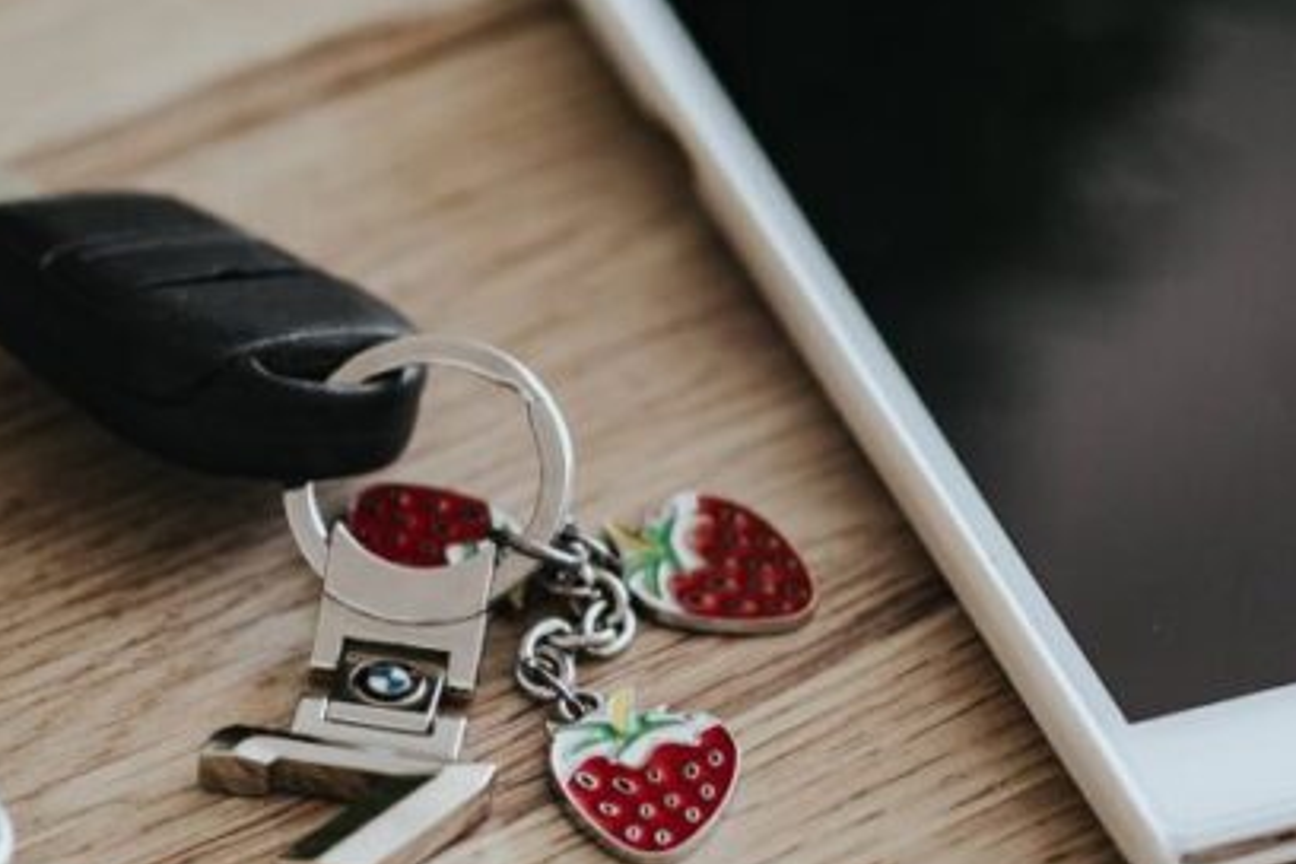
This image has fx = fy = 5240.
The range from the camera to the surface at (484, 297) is 0.565 meters.
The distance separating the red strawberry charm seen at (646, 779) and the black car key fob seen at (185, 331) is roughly 0.063 meters.
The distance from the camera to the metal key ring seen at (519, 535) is 0.529 meters.
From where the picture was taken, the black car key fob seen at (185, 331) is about 0.523 meters away.
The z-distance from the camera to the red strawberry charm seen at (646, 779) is 0.512 meters.
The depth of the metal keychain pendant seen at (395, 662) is 0.520 meters.
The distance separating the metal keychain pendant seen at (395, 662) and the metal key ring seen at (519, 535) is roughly 0.021 meters.
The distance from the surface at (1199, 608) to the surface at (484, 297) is 0.089 meters.
